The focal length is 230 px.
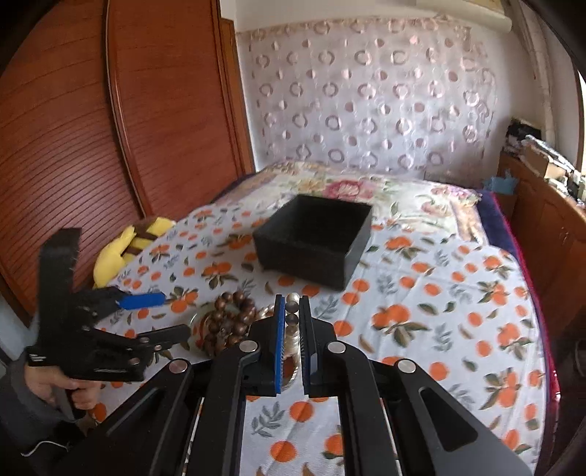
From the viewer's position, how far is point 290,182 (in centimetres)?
123.7

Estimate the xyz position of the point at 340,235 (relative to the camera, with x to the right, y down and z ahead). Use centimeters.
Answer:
(7.6, -1.7, 34.6)

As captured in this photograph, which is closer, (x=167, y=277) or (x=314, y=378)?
(x=314, y=378)

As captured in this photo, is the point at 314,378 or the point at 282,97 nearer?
the point at 314,378

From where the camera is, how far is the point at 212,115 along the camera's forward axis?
1043 millimetres

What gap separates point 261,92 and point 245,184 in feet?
4.432

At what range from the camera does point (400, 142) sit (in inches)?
65.26

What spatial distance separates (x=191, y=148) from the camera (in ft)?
3.211

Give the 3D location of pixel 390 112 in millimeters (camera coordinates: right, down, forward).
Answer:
(840, -1140, 1538)

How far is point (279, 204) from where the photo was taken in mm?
1049

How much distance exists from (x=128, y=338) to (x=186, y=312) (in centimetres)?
12.4

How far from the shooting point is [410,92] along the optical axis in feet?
4.436

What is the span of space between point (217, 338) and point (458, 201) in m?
1.245

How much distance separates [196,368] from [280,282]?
0.222 meters

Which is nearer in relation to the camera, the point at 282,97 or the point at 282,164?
the point at 282,164

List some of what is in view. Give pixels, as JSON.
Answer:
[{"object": "pearl necklace", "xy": [292, 322]}, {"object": "wooden wardrobe", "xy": [92, 127]}]

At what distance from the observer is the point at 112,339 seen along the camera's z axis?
12.5cm

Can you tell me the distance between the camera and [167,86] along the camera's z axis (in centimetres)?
72.3
